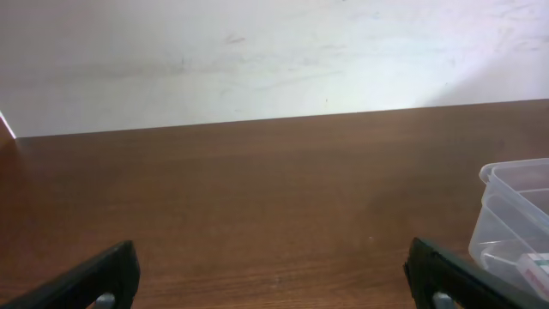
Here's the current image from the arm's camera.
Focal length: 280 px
how much further does the gripper need to advance to be level with the container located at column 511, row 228
[inches]
Answer:
About 4.5 inches.
Would you say the container is left or right of the gripper?
Answer:
Pretty sure it's right.
